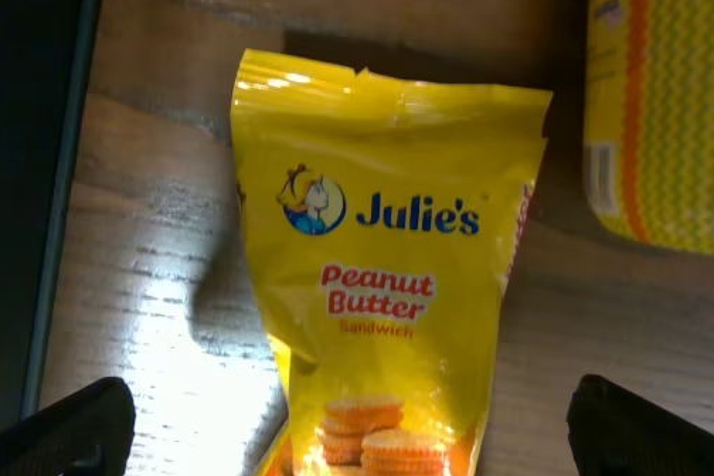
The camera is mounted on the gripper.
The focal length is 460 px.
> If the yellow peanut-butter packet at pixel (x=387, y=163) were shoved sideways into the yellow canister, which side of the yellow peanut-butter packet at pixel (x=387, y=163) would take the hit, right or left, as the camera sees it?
Right
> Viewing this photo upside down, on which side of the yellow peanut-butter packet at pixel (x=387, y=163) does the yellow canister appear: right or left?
Left
